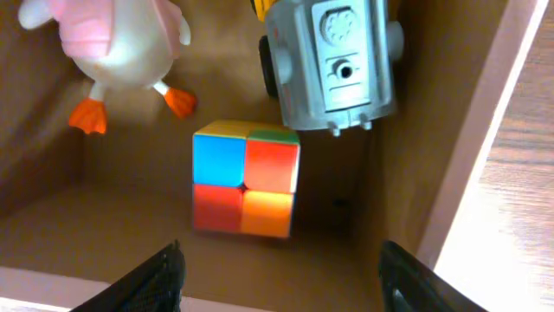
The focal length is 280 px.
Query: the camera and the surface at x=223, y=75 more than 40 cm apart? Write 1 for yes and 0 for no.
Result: 0
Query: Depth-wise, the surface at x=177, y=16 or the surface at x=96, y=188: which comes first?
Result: the surface at x=177, y=16
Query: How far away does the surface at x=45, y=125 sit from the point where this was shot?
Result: 15.3 cm
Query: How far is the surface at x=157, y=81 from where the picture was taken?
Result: 15.1 cm
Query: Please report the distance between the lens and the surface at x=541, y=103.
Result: 17.0 cm
